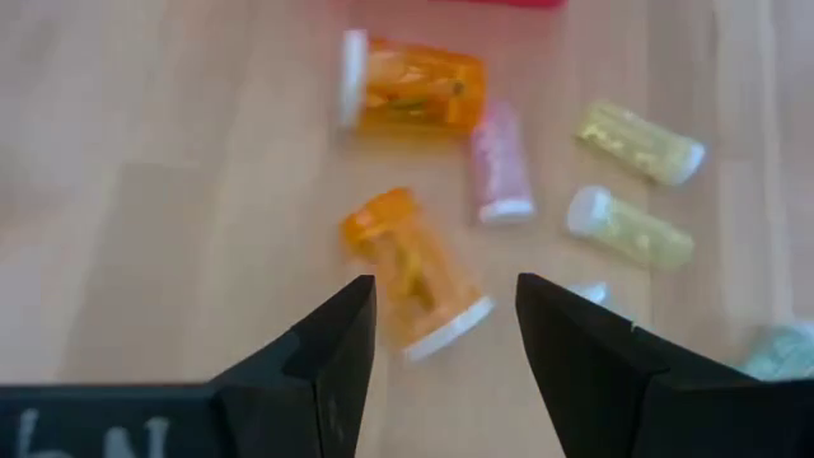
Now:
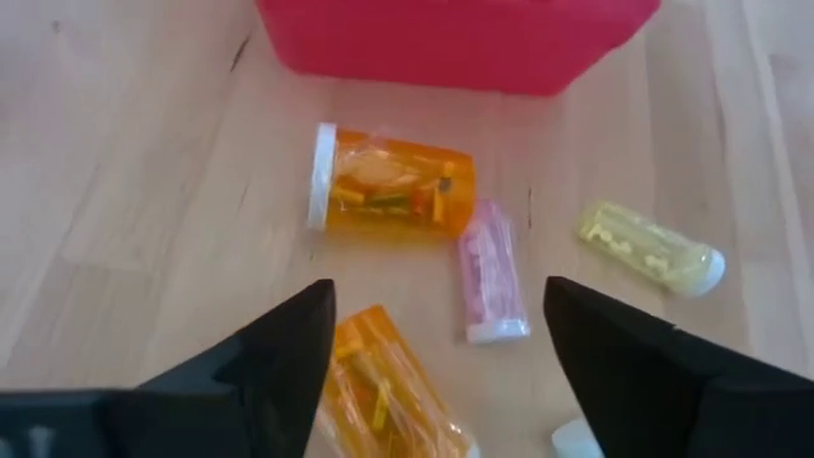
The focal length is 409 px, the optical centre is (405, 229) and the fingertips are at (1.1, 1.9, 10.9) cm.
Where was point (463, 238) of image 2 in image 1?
[474, 136]
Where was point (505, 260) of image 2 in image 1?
[511, 155]
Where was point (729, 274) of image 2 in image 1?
[707, 162]
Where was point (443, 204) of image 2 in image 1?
[457, 107]
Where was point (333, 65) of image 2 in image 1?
out of view
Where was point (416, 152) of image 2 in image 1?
[433, 57]
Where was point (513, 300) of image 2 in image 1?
[519, 189]
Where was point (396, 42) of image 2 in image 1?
out of view
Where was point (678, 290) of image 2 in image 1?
[661, 180]
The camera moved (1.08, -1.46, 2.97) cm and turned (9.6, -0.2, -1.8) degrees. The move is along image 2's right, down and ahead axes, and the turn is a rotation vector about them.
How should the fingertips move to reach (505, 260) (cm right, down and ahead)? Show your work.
In image 1: (511, 155)
Lens distortion: small
Corrected for the turn = (511, 155) rotated by (-9.6, 0.2, 1.8) degrees = (512, 228)
Parallax in y = 228 - 260 = -32 px
Pixels from centre = 228 - 229 = -1 px
Depth = (focal length * move down - pixels from centre * move ahead) / parallax = (409 * (-1.46) - (-1) * 2.97) / (-32) = (-597.14 - (-2.97)) / (-32) = -594.17 / (-32) = 18.6 cm
Right of the camera = (x - centre x) * depth / focal length = (505 - 405) * 18.6 / 409 = 4.5 cm
Down from the camera = (y - centre y) * depth / focal length = (260 - 229) * 18.6 / 409 = 1.4 cm
Offset = (right, down, depth) - fingertips = (4.5, 1.4, 18.6) - (1.1, 1.9, 10.9) = (3.4, -0.5, 7.7) cm
Is that point where the fingertips would close? no
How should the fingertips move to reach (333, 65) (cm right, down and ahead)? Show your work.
In image 1: out of view, so can't triangulate
Depth by eye ~ 20.8 cm
Right of the camera = (x - centre x) * depth / focal length = (333 - 405) * 20.8 / 409 = -3.7 cm
Down from the camera = (y - centre y) * depth / focal length = (65 - 229) * 20.8 / 409 = -8.3 cm
Offset = (right, down, depth) - fingertips = (-3.7, -8.3, 20.8) - (1.1, 1.9, 10.9) = (-4.8, -10.2, 9.9) cm
Is that point where the fingertips would close? no
